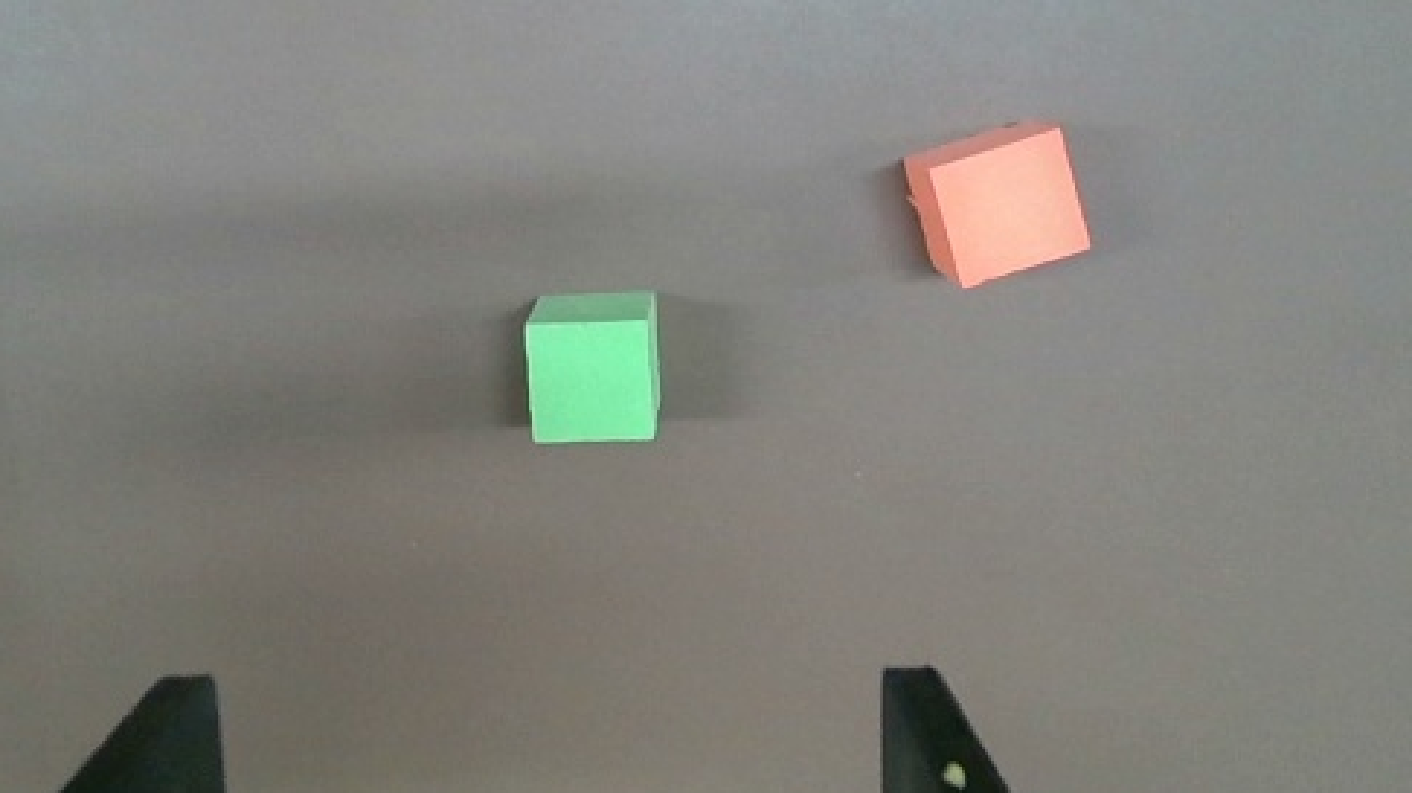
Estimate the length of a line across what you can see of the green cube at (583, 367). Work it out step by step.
Actual size ≈ 6.1 cm
Edges: (530, 370), (658, 365)
Size in the image = √((658 − 530)² + (370 − 365)²) = 128 px
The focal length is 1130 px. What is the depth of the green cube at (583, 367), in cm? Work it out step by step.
Distance from the camera = focal length × actual size ÷ size in the image = 1130 × 6.1 ÷ 128 = 53.9 cm
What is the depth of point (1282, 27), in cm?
54.2
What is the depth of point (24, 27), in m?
0.571
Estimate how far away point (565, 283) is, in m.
0.586
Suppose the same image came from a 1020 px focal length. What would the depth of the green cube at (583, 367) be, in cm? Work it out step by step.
Distance from the camera = focal length × actual size ÷ size in the image = 1020 × 6.1 ÷ 128 = 48.6 cm
